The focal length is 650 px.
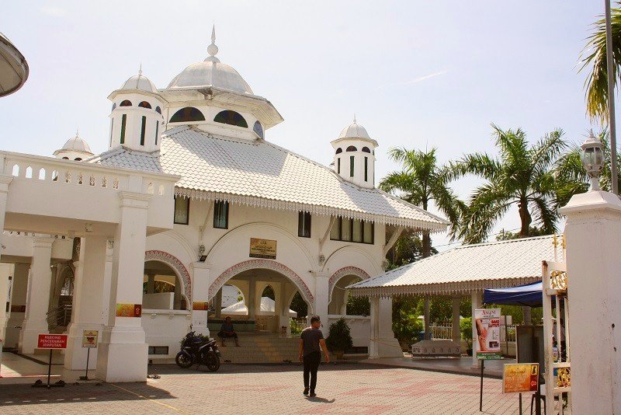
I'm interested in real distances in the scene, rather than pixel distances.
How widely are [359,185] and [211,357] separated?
11123mm

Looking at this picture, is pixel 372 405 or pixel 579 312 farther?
pixel 372 405

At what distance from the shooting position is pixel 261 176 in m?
22.7

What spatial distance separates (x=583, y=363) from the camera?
676 centimetres

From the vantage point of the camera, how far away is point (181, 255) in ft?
67.4

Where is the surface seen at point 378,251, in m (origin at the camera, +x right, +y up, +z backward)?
(2.63, -1.70, -25.38)

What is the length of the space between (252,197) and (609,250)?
1460cm

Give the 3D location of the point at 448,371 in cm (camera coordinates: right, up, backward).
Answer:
(380, -450, -1803)

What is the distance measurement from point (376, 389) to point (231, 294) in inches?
1170

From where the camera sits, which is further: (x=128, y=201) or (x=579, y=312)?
(x=128, y=201)

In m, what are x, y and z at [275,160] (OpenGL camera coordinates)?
(-1.32, 1.80, -25.02)

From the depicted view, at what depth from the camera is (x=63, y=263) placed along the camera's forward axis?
80.3 ft

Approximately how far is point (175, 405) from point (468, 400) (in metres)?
5.19

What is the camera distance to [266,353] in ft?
71.3

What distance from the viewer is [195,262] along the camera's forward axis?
20.7 meters

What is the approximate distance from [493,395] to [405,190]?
16.6m

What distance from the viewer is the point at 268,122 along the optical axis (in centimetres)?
2736

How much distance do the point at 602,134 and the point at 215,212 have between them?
39.5 feet

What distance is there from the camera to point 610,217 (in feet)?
22.7

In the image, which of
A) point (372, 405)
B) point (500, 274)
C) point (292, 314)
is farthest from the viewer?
point (292, 314)

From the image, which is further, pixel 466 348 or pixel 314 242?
pixel 466 348

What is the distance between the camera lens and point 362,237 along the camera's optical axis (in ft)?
82.0

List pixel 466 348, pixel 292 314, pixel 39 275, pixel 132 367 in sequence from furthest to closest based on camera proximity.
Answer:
pixel 292 314 → pixel 466 348 → pixel 39 275 → pixel 132 367
